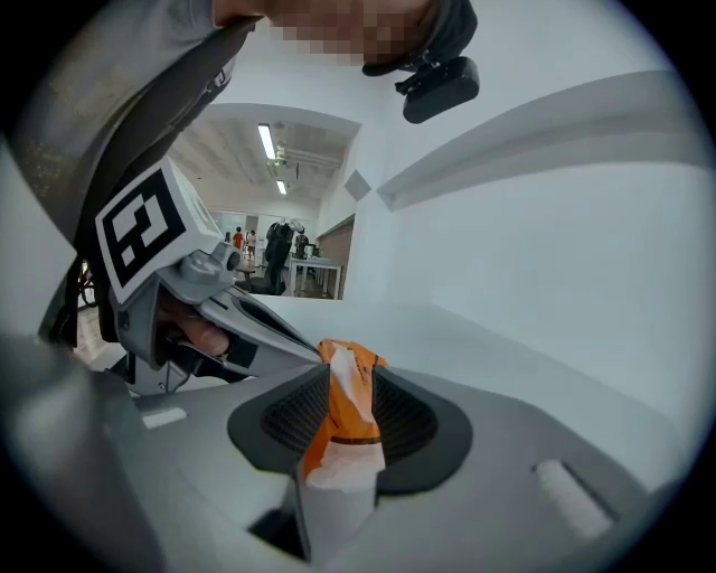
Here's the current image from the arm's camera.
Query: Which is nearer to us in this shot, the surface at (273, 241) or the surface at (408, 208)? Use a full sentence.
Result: Comparing the surface at (273, 241) and the surface at (408, 208), the smaller distance from the camera belongs to the surface at (408, 208).
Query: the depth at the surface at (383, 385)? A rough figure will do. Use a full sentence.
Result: The distance from the camera to the surface at (383, 385) is 9 cm.
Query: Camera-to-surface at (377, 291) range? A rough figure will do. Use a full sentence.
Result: The surface at (377, 291) has a depth from the camera of 86 cm.
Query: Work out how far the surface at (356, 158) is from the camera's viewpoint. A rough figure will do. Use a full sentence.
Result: The z-distance from the camera to the surface at (356, 158) is 74 cm.
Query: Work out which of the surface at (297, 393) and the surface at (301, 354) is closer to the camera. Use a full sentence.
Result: Of the surface at (297, 393) and the surface at (301, 354), the one in front from the camera's view is the surface at (297, 393).
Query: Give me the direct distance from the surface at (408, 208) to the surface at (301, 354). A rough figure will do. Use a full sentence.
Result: The surface at (408, 208) and the surface at (301, 354) are 68 cm apart.
